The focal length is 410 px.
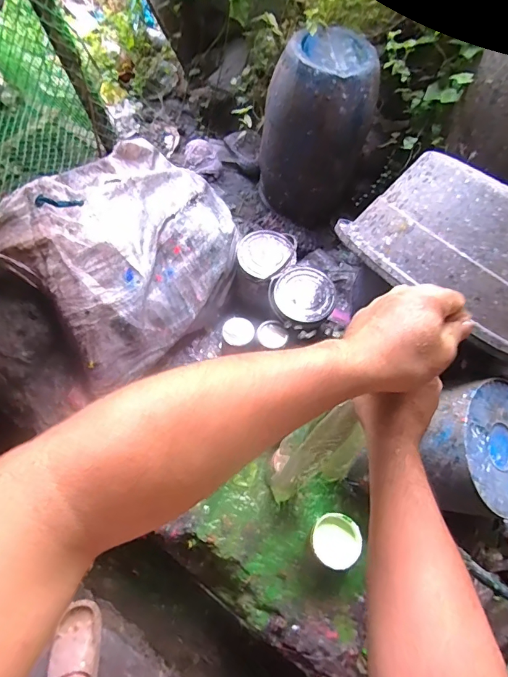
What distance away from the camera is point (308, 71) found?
42.77 inches

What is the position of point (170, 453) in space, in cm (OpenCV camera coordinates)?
(-4.6, 6.4, 22.7)

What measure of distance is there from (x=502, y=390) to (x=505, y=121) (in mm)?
642

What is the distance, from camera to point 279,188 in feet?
4.633

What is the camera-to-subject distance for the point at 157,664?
3.853 ft

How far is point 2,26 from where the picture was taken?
179.6 cm

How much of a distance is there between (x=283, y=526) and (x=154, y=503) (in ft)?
3.130

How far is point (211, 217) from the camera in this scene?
3.897ft

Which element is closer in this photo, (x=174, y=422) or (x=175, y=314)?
(x=174, y=422)

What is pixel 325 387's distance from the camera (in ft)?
0.993

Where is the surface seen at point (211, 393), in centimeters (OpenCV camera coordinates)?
(-2.6, 3.4, 25.6)

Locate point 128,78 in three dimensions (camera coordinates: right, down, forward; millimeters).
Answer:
(-528, -1093, 1722)

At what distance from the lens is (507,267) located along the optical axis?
2.484 feet

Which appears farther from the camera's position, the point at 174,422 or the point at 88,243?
the point at 88,243

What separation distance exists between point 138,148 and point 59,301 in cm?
53.8

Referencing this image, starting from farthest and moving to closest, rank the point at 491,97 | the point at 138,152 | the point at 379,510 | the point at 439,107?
1. the point at 138,152
2. the point at 439,107
3. the point at 491,97
4. the point at 379,510

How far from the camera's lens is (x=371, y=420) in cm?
41.6

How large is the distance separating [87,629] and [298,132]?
60.67 inches

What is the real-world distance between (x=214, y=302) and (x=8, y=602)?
43.22 inches

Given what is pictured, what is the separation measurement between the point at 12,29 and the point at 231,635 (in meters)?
2.580

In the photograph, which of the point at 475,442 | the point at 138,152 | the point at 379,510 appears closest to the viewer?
the point at 379,510

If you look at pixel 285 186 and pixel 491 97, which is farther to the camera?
pixel 285 186

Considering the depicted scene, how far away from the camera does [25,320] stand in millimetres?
1208
